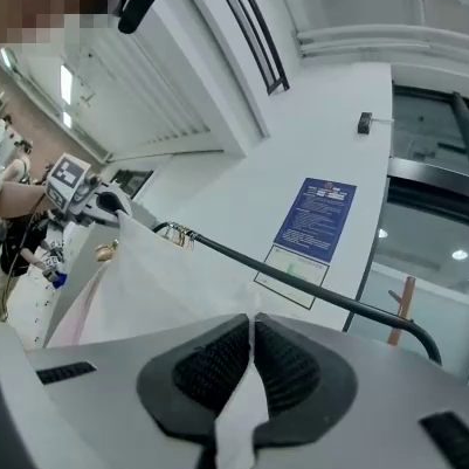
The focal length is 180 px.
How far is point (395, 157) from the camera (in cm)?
109.5
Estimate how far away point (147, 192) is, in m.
1.94
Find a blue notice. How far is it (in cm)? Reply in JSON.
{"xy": [314, 223], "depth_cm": 84.9}
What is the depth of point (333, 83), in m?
1.52
